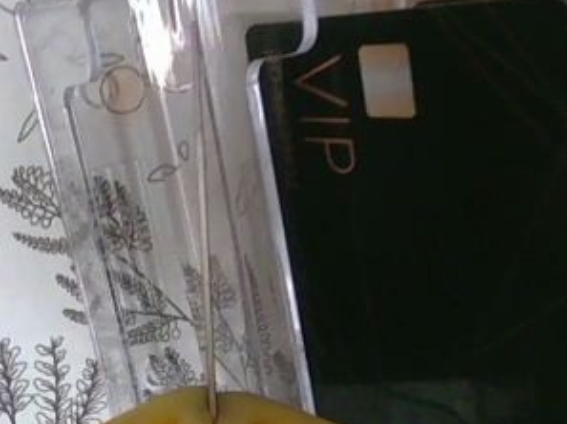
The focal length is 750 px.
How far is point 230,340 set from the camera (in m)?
0.166

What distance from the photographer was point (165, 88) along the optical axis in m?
0.146

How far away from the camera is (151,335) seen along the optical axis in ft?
0.514

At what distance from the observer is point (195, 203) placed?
15.4 cm

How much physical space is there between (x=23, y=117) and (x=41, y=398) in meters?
0.056

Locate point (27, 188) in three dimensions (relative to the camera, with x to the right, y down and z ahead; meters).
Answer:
(-0.048, -0.004, 0.137)

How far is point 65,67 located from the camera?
0.135m

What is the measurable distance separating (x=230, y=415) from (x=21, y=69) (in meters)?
0.080

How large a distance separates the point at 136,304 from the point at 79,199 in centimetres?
2.6

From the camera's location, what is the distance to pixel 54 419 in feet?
0.495

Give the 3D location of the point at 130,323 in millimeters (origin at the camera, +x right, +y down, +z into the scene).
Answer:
(-32, 23, 154)

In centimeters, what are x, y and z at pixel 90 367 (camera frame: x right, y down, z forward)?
(-3.9, 3.2, 15.2)

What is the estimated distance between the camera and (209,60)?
149mm

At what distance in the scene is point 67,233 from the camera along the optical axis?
143mm

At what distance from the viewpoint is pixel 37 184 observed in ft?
0.453
